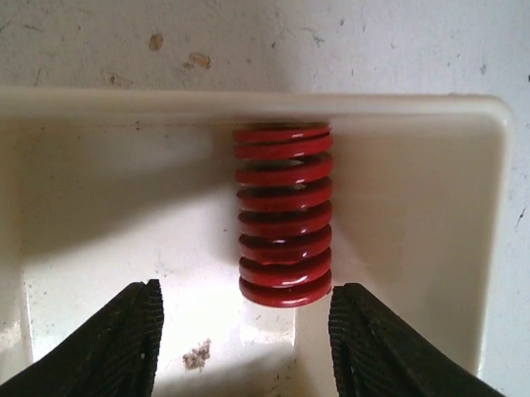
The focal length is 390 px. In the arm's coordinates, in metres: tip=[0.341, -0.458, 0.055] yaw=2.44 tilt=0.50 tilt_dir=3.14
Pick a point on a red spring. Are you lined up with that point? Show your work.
Red spring: pixel (284, 195)
Where the gripper would land: (206, 253)
Gap right in the picture ≈ 0.012 m
Gap up in the picture ≈ 0.026 m
Picture right, in the arm's axes = (cos(yaw), sin(yaw)) = (cos(2.44), sin(2.44)) = (-0.764, 0.645)
Picture up, in the arm's axes = (-sin(yaw), cos(yaw)) = (-0.645, -0.764)
Move = gap right * picture right + gap up * picture up = 0.012 * (-0.764, 0.645) + 0.026 * (-0.645, -0.764) = (-0.026, -0.012) m
Target = tip + move = (0.341, -0.458) + (-0.026, -0.012) = (0.315, -0.470) m
Length of the move = sqrt((-0.026)^2 + (-0.012)^2) = 0.029 m
Lined up (within 0.02 m)? 0.029 >= 0.02, so no
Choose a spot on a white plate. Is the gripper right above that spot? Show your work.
White plate: pixel (70, 195)
Where the gripper would land: (206, 253)
Gap right in the picture ≈ -0.041 m
Gap up in the picture ≈ 0.024 m
Picture right, in the arm's axes = (cos(yaw), sin(yaw)) = (cos(2.44), sin(2.44)) = (-0.764, 0.645)
Picture up, in the arm's axes = (-sin(yaw), cos(yaw)) = (-0.645, -0.764)
Move = gap right * picture right + gap up * picture up = -0.041 * (-0.764, 0.645) + 0.024 * (-0.645, -0.764) = (0.016, -0.045) m
Target = tip + move = (0.341, -0.458) + (0.016, -0.045) = (0.357, -0.503) m
Length of the move = sqrt(0.016^2 + (-0.045)^2) = 0.048 m
Lined up (within 0.02 m)? 0.048 >= 0.02, so no
